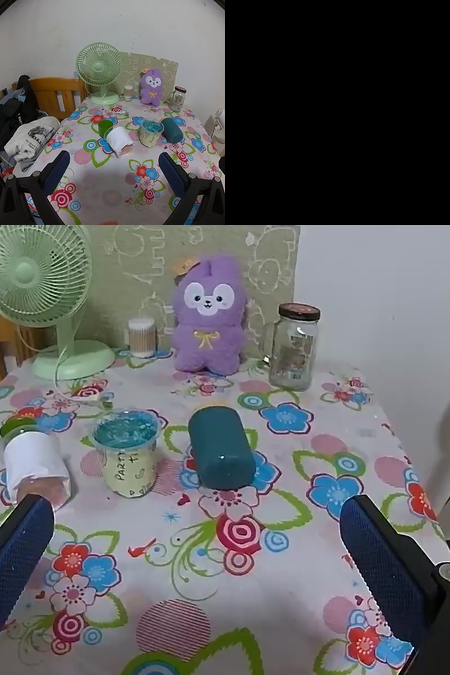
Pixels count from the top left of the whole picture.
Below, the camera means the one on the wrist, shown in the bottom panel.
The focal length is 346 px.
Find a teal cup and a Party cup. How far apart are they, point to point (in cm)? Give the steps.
Teal cup: pixel (219, 447), depth ≈ 37.0 cm
Party cup: pixel (130, 453), depth ≈ 33.8 cm
Difference in the image plane ≈ 9.1 cm
Depth difference = 37.0 − 33.8 = 3.2 cm
Total distance = √(difference in the image plane² + depth difference²) = √(9.1² + 3.2²) = 9.6 cm
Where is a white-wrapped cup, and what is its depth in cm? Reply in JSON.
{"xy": [36, 466], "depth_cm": 31.6}
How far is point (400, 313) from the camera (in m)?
0.639
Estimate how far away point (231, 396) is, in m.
0.573
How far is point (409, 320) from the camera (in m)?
0.642
